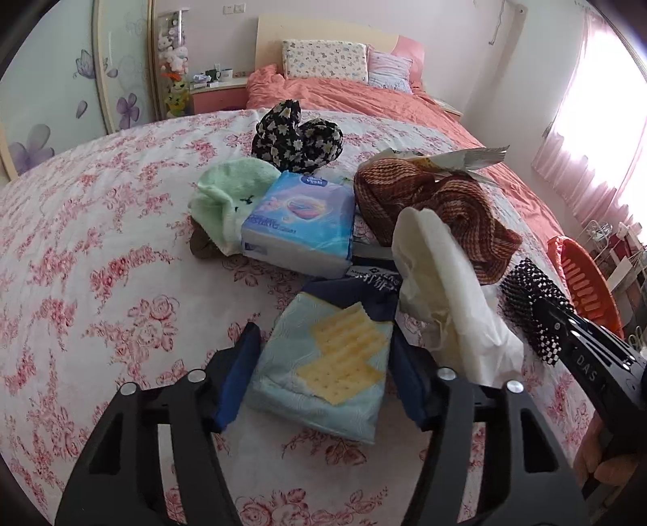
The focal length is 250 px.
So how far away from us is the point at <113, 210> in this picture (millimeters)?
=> 163 mm from the camera.
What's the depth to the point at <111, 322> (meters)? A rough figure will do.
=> Roughly 0.11 m from the viewpoint.
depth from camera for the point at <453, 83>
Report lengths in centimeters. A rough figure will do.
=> 193 cm or so.
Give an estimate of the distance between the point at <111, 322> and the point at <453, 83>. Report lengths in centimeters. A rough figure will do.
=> Approximately 314 cm.
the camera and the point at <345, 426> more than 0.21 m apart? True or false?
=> False
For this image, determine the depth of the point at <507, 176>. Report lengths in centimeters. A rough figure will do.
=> 102 cm from the camera.
